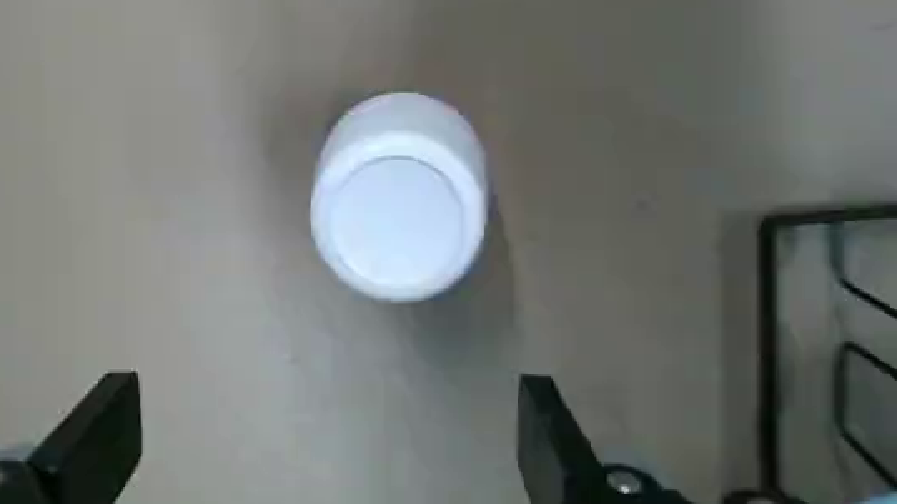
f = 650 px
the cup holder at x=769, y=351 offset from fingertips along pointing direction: 13.0 centimetres
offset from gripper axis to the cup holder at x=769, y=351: right 18.7 centimetres and down 4.4 centimetres
